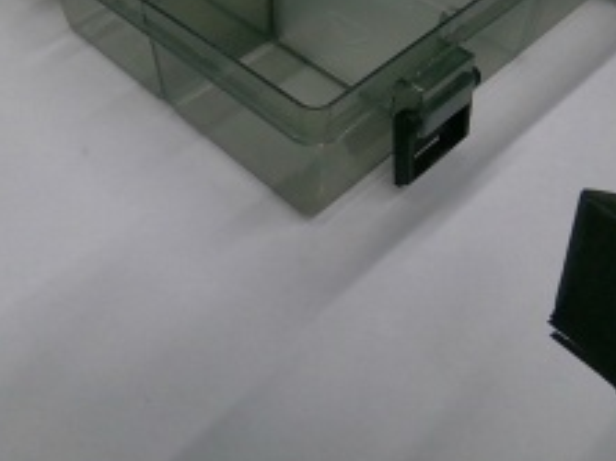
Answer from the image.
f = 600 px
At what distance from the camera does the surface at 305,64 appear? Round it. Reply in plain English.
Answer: The surface at 305,64 sits about 20 cm away.
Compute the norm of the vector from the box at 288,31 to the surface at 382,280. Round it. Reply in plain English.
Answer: Roughly 9 cm.
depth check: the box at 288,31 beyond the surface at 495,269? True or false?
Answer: True
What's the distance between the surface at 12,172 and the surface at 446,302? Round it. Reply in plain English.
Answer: The distance is about 13 cm.
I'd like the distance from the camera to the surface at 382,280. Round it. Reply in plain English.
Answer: It's about 16 cm away.
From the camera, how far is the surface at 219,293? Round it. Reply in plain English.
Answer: Close to 15 cm.
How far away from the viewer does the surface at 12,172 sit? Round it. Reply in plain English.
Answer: That's 17 cm.
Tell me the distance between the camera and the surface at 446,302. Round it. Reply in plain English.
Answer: About 15 cm.
